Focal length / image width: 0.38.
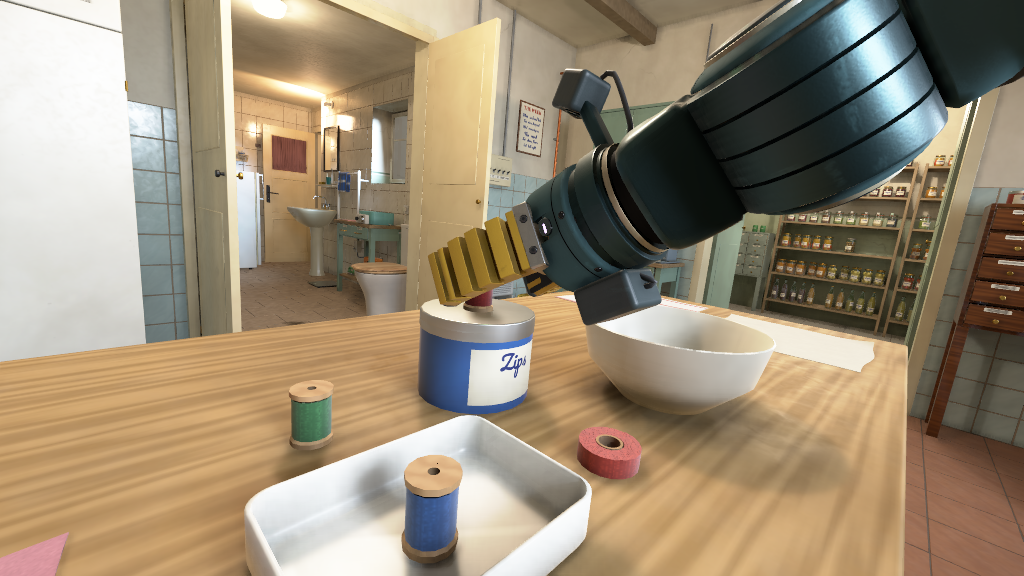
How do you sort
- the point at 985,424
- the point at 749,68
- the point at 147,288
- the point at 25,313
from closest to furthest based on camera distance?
the point at 749,68 → the point at 25,313 → the point at 147,288 → the point at 985,424

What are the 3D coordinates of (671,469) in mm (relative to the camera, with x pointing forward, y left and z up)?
(331, -129, -147)

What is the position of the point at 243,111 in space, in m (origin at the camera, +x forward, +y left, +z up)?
(5.526, 3.631, 2.387)

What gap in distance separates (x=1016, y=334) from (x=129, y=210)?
3.95m

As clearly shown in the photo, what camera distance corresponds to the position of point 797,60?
0.13 m

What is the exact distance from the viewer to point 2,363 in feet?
1.36

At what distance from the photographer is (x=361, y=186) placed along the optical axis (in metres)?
4.72

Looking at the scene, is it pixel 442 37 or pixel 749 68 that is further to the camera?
pixel 442 37

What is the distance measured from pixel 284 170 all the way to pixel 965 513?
7.10 meters

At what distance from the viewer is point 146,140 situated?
1.90m

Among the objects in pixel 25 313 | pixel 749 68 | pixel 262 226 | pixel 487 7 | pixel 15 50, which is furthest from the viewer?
pixel 262 226

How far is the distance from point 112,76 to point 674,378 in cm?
205.2

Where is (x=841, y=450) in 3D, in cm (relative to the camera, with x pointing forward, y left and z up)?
(38.4, -31.0, -15.3)

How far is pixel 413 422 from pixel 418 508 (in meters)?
0.16

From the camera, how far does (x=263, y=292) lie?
4151mm

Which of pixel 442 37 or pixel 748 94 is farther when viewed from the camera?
pixel 442 37

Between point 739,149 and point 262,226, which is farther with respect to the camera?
point 262,226

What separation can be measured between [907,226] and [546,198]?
6.22 m

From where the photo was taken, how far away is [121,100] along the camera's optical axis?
1461 mm

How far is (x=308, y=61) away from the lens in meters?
3.98

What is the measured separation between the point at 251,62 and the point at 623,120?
3778 millimetres

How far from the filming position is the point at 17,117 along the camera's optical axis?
1.30 m

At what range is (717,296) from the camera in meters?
3.59
